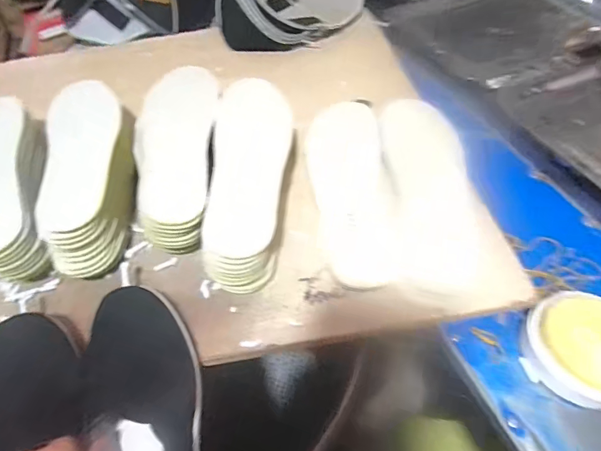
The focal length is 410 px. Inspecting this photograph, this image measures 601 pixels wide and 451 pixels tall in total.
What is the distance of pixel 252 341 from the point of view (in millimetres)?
390

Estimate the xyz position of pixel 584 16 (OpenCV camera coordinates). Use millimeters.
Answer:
(523, -386, 801)

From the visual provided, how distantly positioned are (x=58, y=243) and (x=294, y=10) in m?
0.604

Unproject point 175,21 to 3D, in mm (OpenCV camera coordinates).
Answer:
(-227, -369, 717)

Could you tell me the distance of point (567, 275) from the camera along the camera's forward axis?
0.482 meters

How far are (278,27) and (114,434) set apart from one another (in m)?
0.586

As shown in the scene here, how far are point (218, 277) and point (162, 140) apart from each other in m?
0.180

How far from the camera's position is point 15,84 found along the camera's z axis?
24.09 inches

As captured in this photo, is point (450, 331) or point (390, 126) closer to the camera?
point (450, 331)

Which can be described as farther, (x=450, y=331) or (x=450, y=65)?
(x=450, y=65)

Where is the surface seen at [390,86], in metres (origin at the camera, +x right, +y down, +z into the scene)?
(0.151, -0.237, 0.707)

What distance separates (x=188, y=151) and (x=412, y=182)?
255 millimetres

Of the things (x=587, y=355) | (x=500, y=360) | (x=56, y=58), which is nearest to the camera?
(x=587, y=355)

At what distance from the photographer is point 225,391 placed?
765mm

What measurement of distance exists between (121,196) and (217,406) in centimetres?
48.0

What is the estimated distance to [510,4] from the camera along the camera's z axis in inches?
33.62

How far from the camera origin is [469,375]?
1.339 feet

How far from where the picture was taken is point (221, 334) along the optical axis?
1.303 ft

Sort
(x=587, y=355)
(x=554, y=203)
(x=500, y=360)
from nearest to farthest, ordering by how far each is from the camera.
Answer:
(x=587, y=355)
(x=500, y=360)
(x=554, y=203)

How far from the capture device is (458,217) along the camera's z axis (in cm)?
44.9

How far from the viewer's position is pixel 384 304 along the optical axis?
0.423 m

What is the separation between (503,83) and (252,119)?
0.410m
